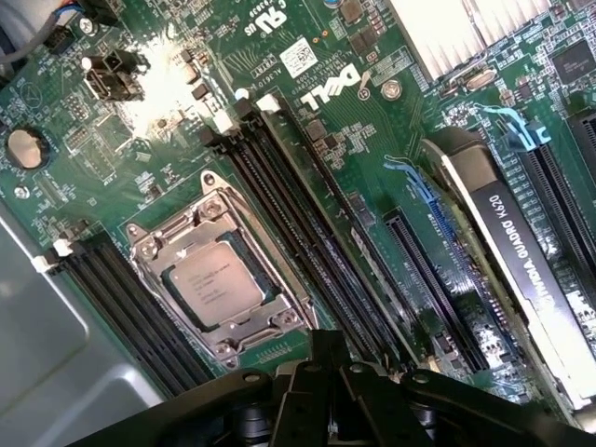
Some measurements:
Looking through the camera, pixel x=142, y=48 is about 16.7 cm away.
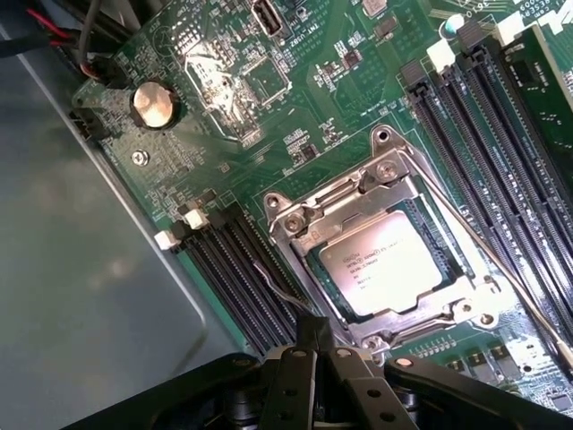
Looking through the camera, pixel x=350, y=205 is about 15.0 cm away.
